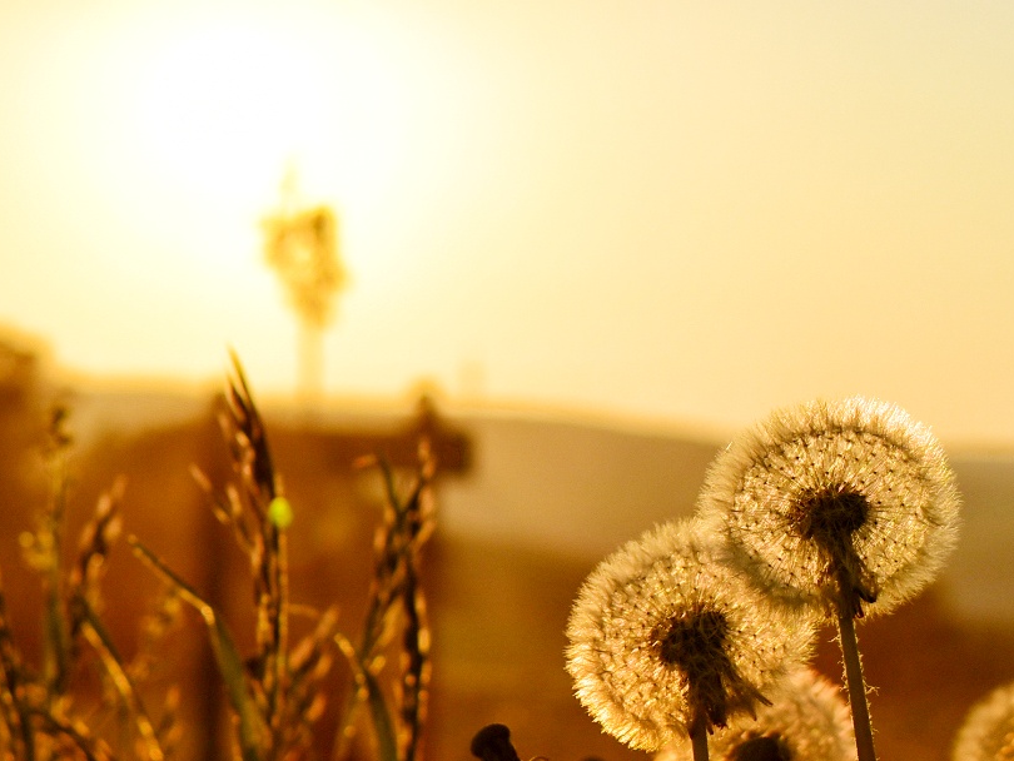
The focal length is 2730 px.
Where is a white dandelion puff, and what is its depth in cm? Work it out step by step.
Position in the image: (835, 503)
Edges: (701, 490), (959, 517)
Apparent size = √((959 − 701)² + (517 − 490)²) = 259 px
True size ≈ 4.5 cm
Depth = focal length × true size / apparent size = 2730 × 4.5 / 259 = 47.4 cm
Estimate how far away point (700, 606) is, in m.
0.471
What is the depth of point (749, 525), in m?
0.465
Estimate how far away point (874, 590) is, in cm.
46.2
